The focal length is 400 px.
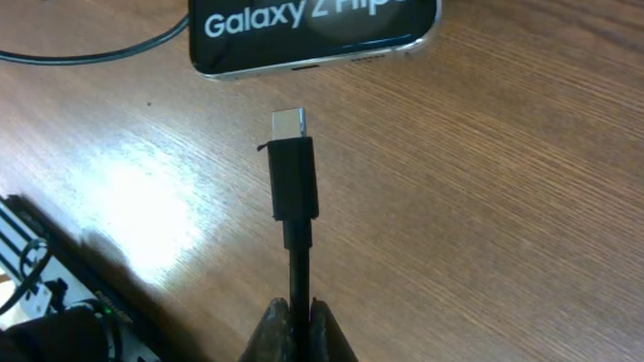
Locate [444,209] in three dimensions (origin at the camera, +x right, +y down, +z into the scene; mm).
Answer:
(78, 18, 256)

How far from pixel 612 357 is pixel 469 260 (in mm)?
88

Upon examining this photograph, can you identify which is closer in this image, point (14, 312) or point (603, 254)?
point (603, 254)

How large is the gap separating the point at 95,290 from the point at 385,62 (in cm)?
30.7

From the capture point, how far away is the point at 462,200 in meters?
0.25

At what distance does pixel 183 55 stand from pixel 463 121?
23.5 centimetres

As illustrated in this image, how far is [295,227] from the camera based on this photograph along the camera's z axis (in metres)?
0.09

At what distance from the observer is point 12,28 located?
0.42m

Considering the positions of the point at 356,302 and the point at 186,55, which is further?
the point at 186,55

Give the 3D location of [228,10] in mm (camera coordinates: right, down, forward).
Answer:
(-27, -48, 110)

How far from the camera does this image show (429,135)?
26.0 centimetres

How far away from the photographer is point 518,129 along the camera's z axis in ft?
0.79

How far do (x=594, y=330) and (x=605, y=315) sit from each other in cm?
1.1

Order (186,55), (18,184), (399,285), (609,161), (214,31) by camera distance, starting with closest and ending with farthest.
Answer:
(214,31) → (609,161) → (399,285) → (186,55) → (18,184)

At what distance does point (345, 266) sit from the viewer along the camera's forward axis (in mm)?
279

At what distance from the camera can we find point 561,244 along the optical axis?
23.3cm

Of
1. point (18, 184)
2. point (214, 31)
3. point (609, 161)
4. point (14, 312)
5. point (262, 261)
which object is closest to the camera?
point (214, 31)

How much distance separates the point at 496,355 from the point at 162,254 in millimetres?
264

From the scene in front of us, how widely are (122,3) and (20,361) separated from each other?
30.6 centimetres

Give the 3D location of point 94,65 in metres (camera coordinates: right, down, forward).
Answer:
(-0.223, -0.113, 0.373)

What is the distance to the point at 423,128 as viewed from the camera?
26.1 centimetres

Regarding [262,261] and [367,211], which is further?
[262,261]

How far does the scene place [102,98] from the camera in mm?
368
